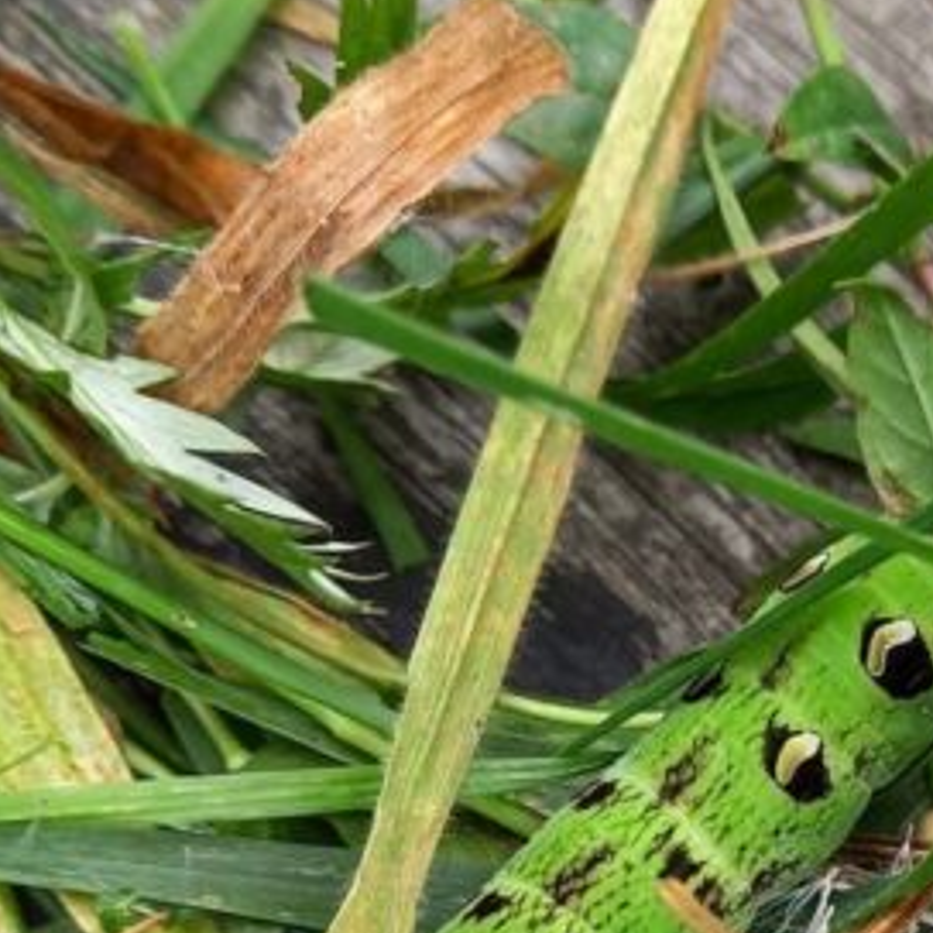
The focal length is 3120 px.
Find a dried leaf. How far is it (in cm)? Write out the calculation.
Position in the image: (344, 186)
Endpoints: (162, 365), (523, 18)
Size in pixels = √((523 - 162)² + (365 - 18)²) = 501 px
Physical size ≈ 2.9 cm
Depth = focal length · physical size / size in pixels = 3120 · 2.9 / 501 = 18.1 cm
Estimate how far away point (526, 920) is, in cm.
18.0
